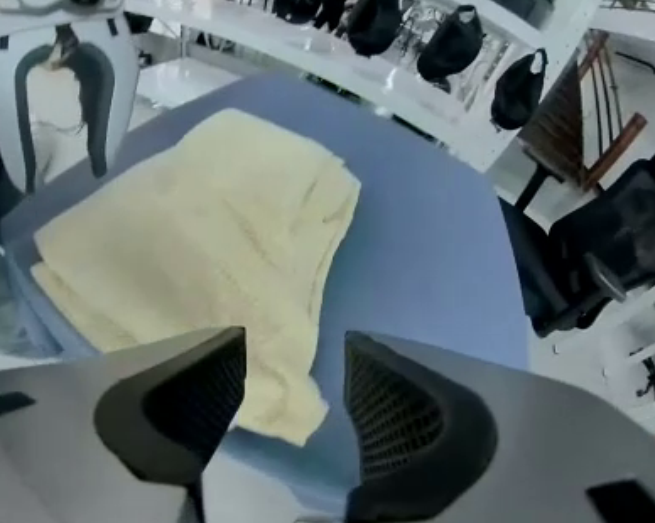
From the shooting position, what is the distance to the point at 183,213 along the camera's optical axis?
22.8 centimetres

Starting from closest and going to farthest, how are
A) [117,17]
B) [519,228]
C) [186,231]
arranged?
[117,17] < [186,231] < [519,228]

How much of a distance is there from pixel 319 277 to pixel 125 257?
178mm

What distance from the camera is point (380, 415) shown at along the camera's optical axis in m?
0.080

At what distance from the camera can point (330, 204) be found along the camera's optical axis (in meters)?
0.297

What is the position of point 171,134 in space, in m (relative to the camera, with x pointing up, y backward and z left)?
(0.170, -0.282, 0.215)

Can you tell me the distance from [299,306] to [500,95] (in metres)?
0.859

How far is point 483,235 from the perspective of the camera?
39.5 centimetres

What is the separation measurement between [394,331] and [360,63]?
1097 mm

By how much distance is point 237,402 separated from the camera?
0.333ft

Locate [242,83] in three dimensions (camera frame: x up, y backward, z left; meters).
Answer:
(0.359, -0.418, 0.170)

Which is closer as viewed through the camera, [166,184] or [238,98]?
[166,184]

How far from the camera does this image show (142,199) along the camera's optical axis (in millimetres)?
218

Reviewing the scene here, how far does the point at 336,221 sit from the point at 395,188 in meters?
0.152

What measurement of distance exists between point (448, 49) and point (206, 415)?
86.2cm

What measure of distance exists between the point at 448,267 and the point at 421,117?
70.1cm

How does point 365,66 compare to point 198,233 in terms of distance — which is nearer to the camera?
point 198,233

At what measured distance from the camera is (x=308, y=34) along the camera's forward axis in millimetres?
921

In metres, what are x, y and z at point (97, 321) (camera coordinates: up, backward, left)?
(-0.054, -0.150, 0.169)

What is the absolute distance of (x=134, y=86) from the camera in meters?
0.125

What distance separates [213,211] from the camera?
24.2 centimetres

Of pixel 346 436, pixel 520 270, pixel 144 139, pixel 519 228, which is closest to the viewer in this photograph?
pixel 346 436

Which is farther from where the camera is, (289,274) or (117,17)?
(289,274)
